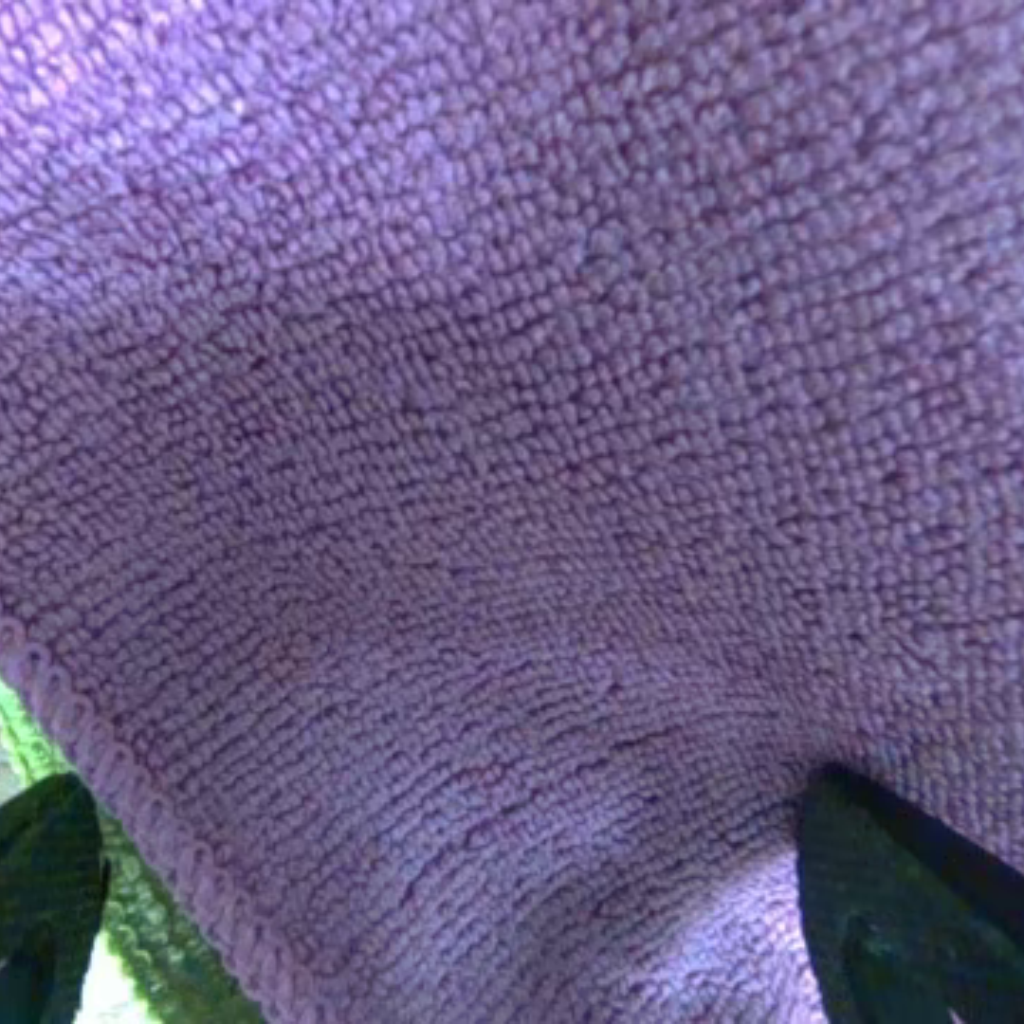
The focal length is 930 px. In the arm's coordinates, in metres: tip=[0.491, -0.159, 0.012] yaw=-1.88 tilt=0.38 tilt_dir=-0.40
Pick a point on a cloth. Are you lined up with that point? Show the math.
Cloth: pixel (550, 413)
Going straight down, the gripper lands at: (430, 846)
Offset right in the image ~ 0.007 m
Offset up in the image ~ 0.043 m
Image right, in the arm's axes = (cos(yaw), sin(yaw)) = (cos(-1.88), sin(-1.88)) = (-0.304, -0.953)
Image up, in the arm's axes = (-sin(yaw), cos(yaw)) = (0.953, -0.304)
Move = offset right * image right + offset up * image up = 0.007 * (-0.304, -0.953) + 0.043 * (0.953, -0.304) = (0.039, -0.020) m
Goal = tip + move = (0.491, -0.159) + (0.039, -0.020) = (0.530, -0.179) m
Distance to move = sqrt(0.039**2 + (-0.020)**2) = 0.044 m
Lined up (within 0.02 m)? 0.044 >= 0.02, so no
